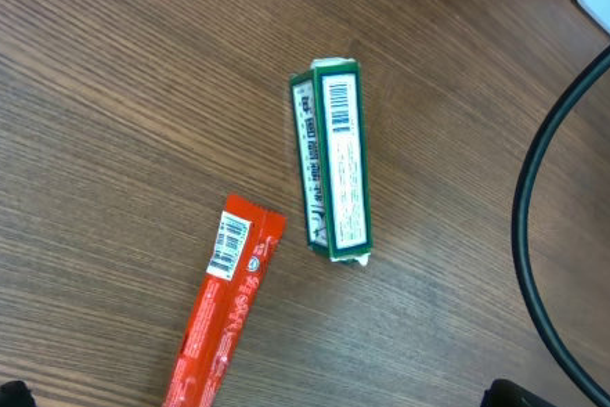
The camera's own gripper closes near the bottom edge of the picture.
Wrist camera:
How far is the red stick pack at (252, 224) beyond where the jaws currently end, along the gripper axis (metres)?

0.148 meters

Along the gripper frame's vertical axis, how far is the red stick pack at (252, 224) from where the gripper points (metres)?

0.022 meters down

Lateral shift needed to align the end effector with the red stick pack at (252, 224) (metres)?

0.005 meters left

